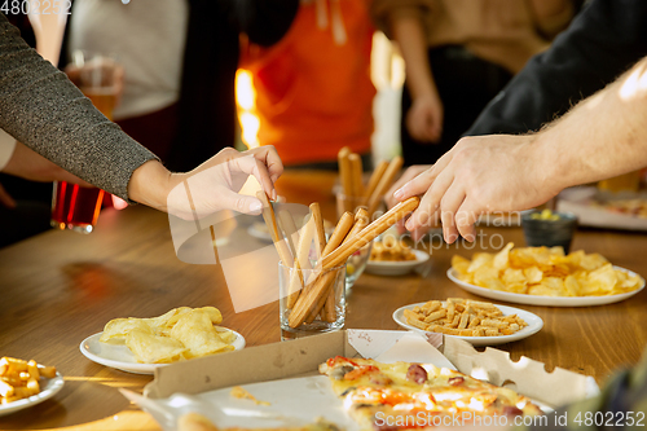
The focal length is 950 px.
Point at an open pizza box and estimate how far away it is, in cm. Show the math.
Position in the image: (316, 395)
Edge pixels: (122, 391), (592, 379)
Size in the image = √((592 - 122)² + (391 - 379)²) = 470 px
Actual size ≈ 41.3 cm
Depth = focal length × actual size / size in the image = 950 × 41.3 / 470 = 83.5 cm
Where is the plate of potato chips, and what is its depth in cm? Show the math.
Position in the image: (161, 339)
Edge pixels: (80, 350), (240, 334)
Size in the image = √((240 - 80)² + (350 - 334)²) = 161 px
Actual size ≈ 15.5 cm
Depth = focal length × actual size / size in the image = 950 × 15.5 / 161 = 91.5 cm
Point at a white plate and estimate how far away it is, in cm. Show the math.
Position in the image: (126, 355)
Edge pixels: (84, 355), (243, 346)
Size in the image = √((243 - 84)² + (355 - 346)²) = 159 px
Actual size ≈ 15.4 cm
Depth = focal length × actual size / size in the image = 950 × 15.4 / 159 = 92.0 cm
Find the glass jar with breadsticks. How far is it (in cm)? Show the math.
Position in the image: (321, 273)
Edge pixels: (281, 326), (413, 197)
Size in the image = √((413 - 281)² + (326 - 197)²) = 185 px
Actual size ≈ 18.8 cm
Depth = focal length × actual size / size in the image = 950 × 18.8 / 185 = 96.5 cm
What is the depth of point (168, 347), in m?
0.899
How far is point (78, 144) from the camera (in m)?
1.108
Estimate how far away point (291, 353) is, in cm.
87.1
